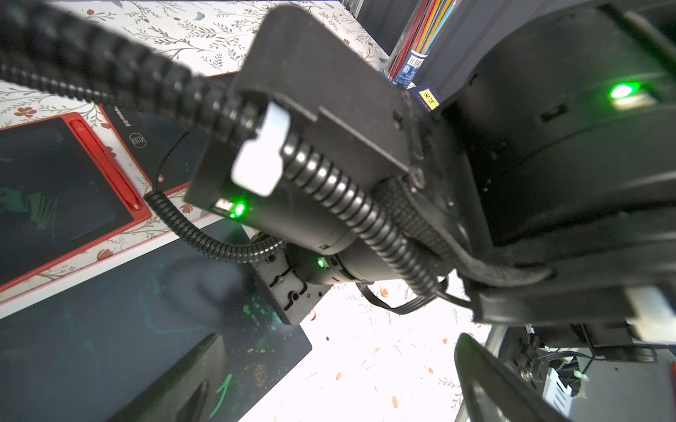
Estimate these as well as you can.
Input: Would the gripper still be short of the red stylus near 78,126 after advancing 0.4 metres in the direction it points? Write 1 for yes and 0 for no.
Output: 0
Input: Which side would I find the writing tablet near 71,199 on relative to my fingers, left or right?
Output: Left
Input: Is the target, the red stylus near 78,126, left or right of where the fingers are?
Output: Left
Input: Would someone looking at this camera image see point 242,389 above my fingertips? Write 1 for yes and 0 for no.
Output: 0
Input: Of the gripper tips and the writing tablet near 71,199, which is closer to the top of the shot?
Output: The writing tablet near 71,199
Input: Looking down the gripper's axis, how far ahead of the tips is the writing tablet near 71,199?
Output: About 14.0 centimetres
